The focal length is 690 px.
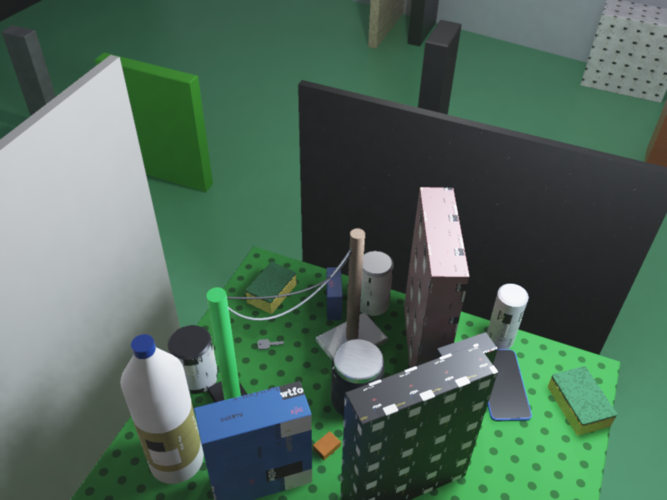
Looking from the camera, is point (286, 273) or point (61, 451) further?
point (61, 451)

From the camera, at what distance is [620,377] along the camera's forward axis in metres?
2.332

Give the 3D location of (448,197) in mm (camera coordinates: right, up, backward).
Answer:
(190, 86, -1148)

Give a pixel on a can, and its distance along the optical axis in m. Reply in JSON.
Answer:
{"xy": [507, 315], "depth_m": 1.236}

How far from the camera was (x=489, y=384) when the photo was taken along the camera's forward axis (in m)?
0.938

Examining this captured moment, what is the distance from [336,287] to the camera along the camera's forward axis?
1323 mm

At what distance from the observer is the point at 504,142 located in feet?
4.569

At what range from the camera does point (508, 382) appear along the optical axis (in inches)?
49.18

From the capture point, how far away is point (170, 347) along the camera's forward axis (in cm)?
116.8

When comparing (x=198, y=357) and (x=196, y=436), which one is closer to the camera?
(x=196, y=436)

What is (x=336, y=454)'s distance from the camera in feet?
3.779

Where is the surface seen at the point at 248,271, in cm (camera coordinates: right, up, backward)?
(-17.8, -4.4, -144.6)

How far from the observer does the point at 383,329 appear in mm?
1341

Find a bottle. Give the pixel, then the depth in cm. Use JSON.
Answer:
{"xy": [162, 412], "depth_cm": 96.8}

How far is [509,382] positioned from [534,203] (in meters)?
0.412

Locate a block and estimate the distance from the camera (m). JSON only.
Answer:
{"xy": [326, 446], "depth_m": 1.145}

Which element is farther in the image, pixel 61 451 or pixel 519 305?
pixel 61 451

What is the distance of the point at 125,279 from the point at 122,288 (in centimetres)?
2.1

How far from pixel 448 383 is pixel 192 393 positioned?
1.701 ft

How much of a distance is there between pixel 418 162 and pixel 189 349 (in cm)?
65.7
